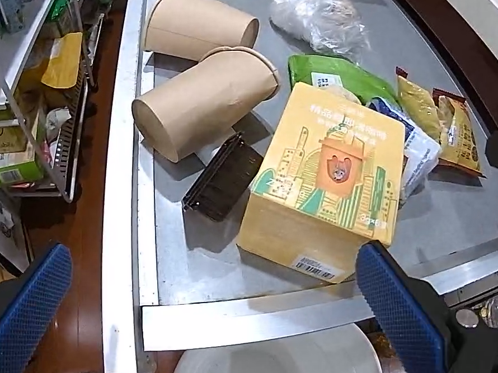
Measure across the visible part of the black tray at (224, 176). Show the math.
True span ≈ 4.7 cm
Edges: (200, 213), (250, 145)
Span in the image = √((250 - 200)² + (213 - 145)²) = 84 px
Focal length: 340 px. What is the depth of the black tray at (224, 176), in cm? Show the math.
Depth = focal length × true span / span in the image = 340 × 4.7 / 84 = 19.0 cm
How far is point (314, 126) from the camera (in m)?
0.183
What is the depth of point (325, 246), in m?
0.170
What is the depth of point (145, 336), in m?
0.177
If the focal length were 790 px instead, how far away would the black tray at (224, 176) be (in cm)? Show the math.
Depth = focal length × true span / span in the image = 790 × 4.7 / 84 = 44.2 cm
